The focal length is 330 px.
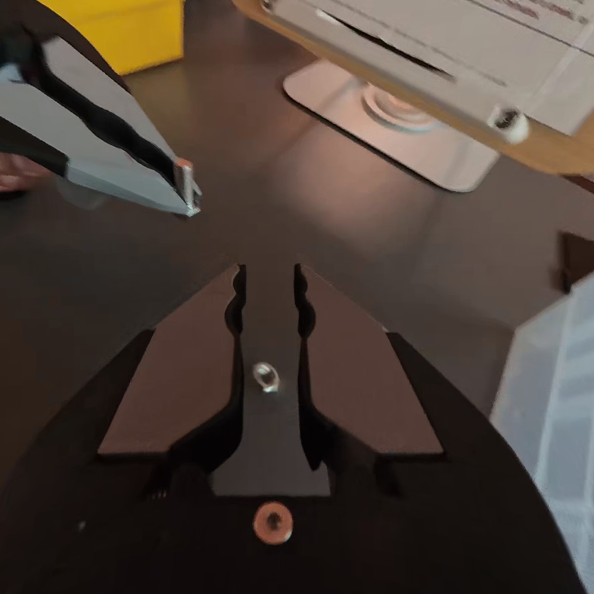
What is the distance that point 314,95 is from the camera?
1.161 ft

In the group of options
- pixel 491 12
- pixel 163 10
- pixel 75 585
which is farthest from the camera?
pixel 163 10

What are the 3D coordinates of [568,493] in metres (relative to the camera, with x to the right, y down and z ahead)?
(0.098, 0.072, 0.129)

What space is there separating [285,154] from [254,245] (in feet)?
0.37

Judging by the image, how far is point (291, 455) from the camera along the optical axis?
6.95 inches

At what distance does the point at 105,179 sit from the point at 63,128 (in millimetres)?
28

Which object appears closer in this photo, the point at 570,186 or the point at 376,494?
the point at 376,494

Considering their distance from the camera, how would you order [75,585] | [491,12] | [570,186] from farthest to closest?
[570,186] → [491,12] → [75,585]

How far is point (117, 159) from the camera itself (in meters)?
0.16

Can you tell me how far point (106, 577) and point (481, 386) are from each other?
0.23 m

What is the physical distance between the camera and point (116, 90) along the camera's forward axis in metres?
0.17

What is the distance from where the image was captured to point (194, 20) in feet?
1.31

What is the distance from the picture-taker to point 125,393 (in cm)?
7.2

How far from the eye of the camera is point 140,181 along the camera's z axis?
0.17 meters

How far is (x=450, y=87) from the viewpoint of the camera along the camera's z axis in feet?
0.72

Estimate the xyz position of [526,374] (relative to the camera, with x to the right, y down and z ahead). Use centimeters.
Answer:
(12.9, 4.4, 19.8)

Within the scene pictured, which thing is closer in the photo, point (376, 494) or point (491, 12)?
point (376, 494)

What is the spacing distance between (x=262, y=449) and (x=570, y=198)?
380 mm

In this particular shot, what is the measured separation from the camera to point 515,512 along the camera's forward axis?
58 mm

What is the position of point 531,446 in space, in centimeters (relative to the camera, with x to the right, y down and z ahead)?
(10.7, 6.9, 16.2)

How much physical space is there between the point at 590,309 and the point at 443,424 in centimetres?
15.4

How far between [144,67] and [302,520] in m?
0.41

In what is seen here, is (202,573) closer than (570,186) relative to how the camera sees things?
Yes
